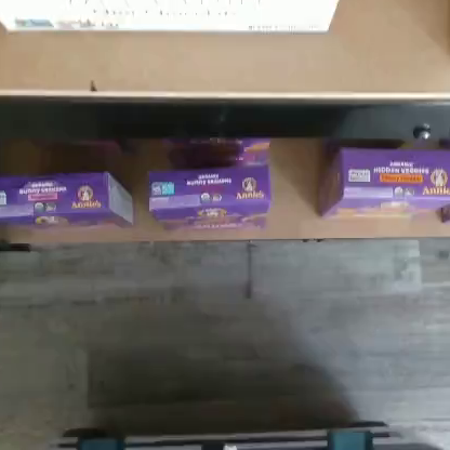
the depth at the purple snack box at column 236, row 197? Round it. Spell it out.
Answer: Seventy-four centimetres
